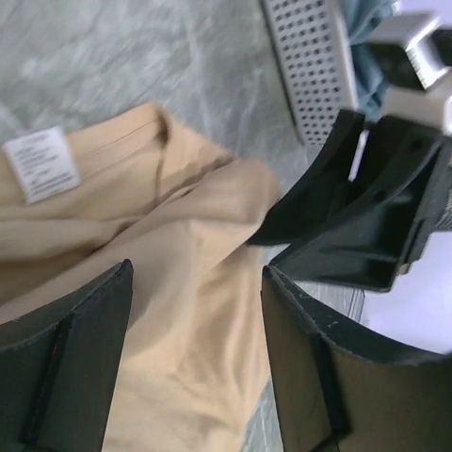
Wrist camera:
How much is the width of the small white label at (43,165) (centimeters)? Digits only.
2.9

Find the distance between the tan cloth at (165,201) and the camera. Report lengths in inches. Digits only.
9.9

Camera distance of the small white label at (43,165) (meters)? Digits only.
0.182

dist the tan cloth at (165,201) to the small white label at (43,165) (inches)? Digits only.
3.5

